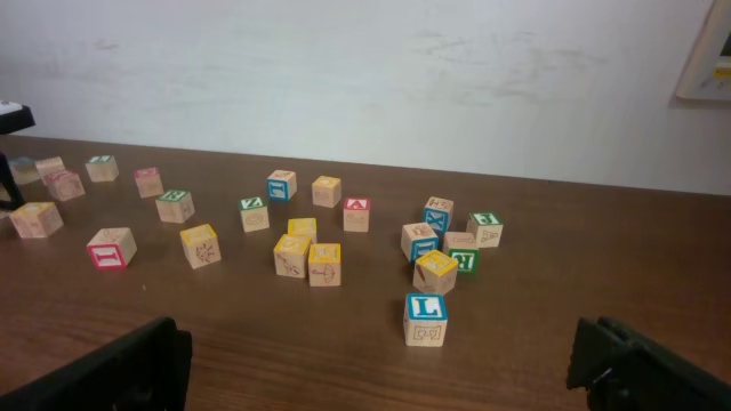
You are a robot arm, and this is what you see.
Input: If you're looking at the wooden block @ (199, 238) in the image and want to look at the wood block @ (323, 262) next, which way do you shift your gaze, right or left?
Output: Right
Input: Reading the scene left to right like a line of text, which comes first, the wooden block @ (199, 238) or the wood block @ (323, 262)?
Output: The wooden block
